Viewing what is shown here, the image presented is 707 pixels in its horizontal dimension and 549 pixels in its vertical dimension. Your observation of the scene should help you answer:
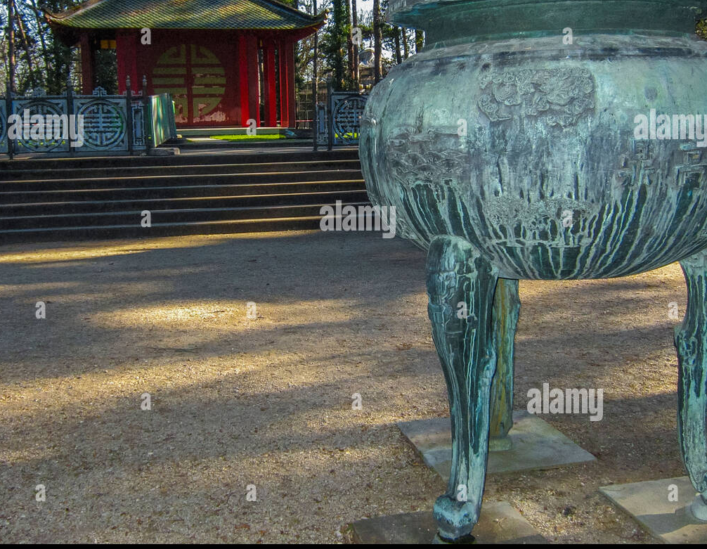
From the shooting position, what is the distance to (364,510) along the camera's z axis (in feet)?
9.42

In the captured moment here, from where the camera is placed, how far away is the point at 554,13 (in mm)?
2193

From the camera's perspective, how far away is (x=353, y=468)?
10.7 ft

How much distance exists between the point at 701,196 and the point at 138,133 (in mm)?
12622

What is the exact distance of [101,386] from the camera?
444 centimetres

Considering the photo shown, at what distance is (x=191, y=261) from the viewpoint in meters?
8.76

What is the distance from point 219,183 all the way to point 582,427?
31.7ft

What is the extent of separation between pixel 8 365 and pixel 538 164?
4.04 m

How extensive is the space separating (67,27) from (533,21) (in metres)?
21.0

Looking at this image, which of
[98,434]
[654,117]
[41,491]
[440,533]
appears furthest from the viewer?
[98,434]

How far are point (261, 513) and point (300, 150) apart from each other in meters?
12.2

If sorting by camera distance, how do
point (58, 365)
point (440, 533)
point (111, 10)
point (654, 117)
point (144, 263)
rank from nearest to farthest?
point (654, 117) < point (440, 533) < point (58, 365) < point (144, 263) < point (111, 10)

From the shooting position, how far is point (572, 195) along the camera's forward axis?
6.73ft

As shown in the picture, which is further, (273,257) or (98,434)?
(273,257)

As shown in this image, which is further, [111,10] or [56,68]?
[56,68]

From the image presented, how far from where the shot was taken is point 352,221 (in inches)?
460

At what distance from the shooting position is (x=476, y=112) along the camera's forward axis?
6.92ft

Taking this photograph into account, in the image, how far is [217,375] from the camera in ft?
15.2

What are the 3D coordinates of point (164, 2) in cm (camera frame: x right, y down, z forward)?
(-560, -804, 2234)

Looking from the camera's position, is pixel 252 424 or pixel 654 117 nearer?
pixel 654 117

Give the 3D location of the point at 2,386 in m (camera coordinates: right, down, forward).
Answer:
(-2.05, 0.66, 4.48)
